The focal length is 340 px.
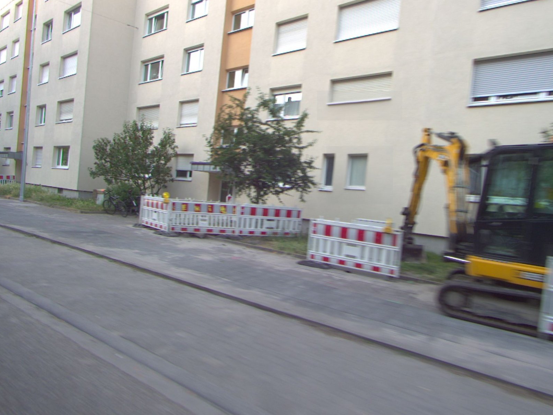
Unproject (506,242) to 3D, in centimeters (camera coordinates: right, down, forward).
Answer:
(378, 56, 544)

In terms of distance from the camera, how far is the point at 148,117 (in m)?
21.2

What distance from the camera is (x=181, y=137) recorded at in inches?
739

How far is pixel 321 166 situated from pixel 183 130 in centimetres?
902

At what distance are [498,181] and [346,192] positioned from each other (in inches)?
300

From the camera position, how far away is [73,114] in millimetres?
21185

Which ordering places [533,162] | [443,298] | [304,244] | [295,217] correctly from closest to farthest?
[533,162], [443,298], [304,244], [295,217]

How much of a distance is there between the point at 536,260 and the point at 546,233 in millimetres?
387

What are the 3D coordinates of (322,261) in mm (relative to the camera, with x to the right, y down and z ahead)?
(1089, 1224, 7955)

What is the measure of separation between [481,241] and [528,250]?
0.58 m

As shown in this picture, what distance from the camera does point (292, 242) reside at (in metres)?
9.99

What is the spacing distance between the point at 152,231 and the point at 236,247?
3292 millimetres

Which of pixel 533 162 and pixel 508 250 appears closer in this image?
pixel 533 162

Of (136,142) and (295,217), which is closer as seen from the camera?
(295,217)

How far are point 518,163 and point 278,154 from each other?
826cm

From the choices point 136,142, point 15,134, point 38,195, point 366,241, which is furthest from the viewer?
point 15,134

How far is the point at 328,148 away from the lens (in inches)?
516

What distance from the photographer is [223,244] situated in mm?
10332

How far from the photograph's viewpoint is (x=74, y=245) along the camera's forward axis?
794 centimetres

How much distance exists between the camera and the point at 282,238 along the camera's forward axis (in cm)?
1062

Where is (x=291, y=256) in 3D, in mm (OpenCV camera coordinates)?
(414, 1242, 9034)

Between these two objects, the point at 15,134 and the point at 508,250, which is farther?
the point at 15,134

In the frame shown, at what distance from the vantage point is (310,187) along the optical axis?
13.4 m
